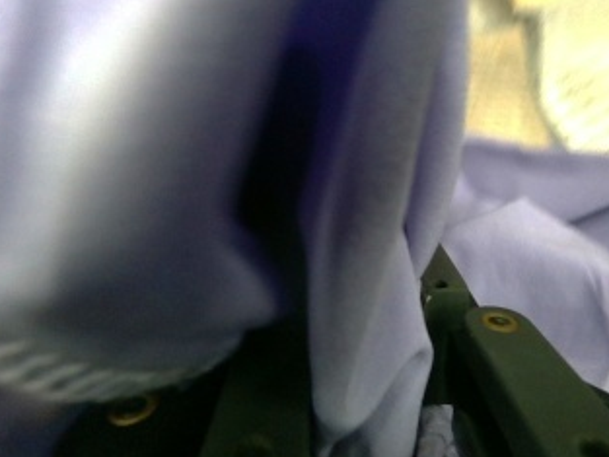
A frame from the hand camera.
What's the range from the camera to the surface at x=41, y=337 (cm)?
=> Close to 6.5 centimeters.
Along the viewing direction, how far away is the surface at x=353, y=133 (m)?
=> Close to 0.065 meters.
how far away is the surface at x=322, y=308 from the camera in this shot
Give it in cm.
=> Depth: 6.8 centimeters.
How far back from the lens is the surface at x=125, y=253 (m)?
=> The depth is 0.063 meters.
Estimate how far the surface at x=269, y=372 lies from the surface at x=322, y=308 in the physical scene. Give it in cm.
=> Roughly 1.3 centimeters in a straight line.
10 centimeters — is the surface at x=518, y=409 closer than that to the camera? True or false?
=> True.
